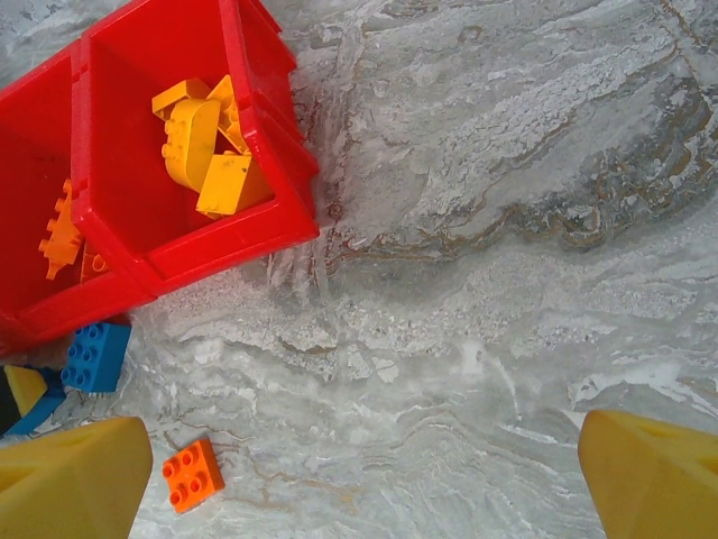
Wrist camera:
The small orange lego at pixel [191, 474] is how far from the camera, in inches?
10.2 in, roughly.
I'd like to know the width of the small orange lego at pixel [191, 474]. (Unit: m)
Best guess: 0.033 m.
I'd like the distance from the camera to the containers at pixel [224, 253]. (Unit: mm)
Looks like 256 mm.
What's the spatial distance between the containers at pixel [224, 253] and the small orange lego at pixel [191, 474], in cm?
Best guess: 13.4 cm.
